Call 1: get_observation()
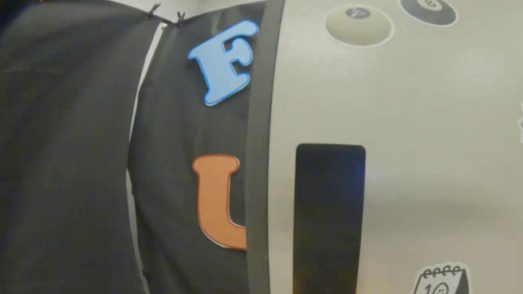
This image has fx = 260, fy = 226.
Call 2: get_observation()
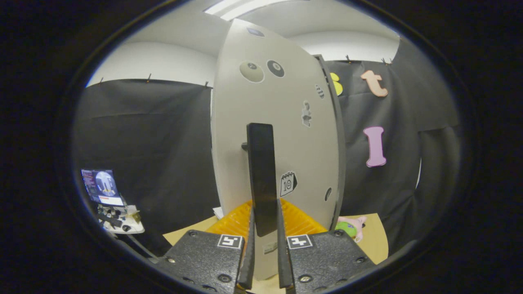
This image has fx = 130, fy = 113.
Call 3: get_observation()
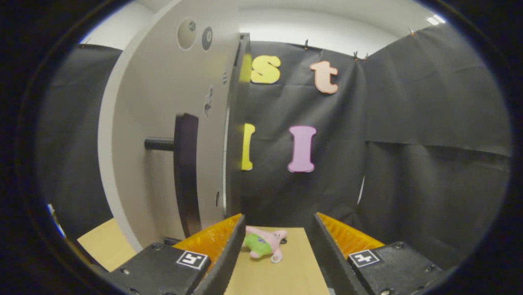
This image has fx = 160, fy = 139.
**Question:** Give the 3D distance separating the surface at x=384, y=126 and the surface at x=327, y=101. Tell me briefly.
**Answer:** Best guess: 38 cm.

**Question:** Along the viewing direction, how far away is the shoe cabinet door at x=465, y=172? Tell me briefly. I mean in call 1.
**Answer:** 13 cm.

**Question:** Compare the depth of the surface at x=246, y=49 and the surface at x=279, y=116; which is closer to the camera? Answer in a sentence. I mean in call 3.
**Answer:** The surface at x=246, y=49 is closer to the camera.

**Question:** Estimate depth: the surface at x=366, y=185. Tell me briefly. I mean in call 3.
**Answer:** Depth: 82 cm.

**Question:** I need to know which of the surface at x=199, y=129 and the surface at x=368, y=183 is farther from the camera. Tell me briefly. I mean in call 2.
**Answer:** Probably the surface at x=199, y=129.

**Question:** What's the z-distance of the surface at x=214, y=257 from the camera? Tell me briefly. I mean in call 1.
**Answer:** Approximately 73 cm.

